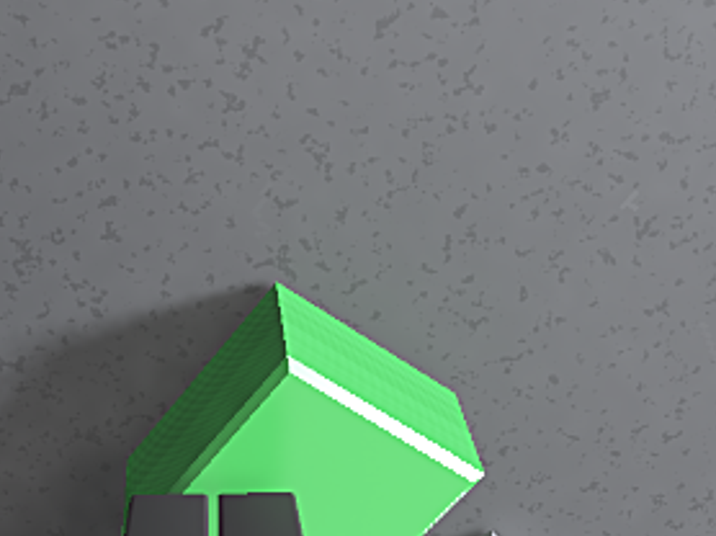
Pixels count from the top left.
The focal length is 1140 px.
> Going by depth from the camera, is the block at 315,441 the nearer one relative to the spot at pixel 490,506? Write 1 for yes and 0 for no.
1
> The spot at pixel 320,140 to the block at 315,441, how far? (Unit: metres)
0.03 m.
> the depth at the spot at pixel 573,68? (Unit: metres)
0.11 m.
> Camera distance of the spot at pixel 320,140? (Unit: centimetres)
11 cm.
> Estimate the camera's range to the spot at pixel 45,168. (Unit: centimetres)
11 cm.
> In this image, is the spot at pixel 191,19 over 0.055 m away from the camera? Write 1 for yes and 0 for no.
1
